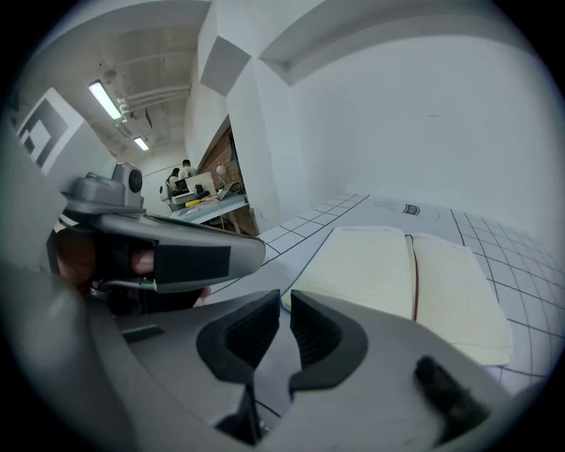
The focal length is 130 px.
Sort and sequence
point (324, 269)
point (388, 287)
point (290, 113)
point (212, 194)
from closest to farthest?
1. point (388, 287)
2. point (324, 269)
3. point (290, 113)
4. point (212, 194)

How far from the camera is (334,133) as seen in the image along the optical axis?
1.563 ft

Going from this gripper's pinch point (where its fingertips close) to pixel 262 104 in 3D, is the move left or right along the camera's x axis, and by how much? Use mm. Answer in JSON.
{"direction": "left", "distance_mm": 83}

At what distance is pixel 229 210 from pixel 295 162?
606 mm

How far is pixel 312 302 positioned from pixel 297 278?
0.108 m

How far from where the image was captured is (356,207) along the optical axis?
38.8 cm

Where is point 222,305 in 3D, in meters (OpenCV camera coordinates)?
(-0.036, 0.048, 0.068)

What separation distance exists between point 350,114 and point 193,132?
2871mm

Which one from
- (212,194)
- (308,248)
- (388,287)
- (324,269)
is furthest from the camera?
(212,194)

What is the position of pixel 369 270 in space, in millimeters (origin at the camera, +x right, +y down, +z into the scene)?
(124, 67, 167)

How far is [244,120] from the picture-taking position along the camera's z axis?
1.970 feet

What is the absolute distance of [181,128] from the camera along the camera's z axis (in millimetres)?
3105

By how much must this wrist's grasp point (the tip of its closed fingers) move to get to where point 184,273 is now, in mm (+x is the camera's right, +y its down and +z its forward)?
(-40, -30, -53)

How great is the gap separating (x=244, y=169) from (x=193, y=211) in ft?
1.488

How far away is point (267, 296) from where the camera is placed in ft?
0.303

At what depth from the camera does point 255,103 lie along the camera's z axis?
48.0 centimetres

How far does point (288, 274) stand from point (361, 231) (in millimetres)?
181

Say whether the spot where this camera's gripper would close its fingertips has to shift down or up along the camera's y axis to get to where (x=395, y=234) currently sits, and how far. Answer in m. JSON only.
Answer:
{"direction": "up", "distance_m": 0.033}

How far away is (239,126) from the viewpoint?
65.8cm

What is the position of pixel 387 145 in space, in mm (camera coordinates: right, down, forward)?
(354, -271, 347)

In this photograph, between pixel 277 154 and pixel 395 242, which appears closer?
pixel 395 242

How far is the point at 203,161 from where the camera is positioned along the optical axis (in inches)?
90.86

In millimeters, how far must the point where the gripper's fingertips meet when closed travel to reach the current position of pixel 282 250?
147

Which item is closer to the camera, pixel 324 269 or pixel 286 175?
pixel 324 269

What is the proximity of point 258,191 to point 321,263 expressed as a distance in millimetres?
646

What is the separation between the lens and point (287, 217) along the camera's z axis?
0.685 meters
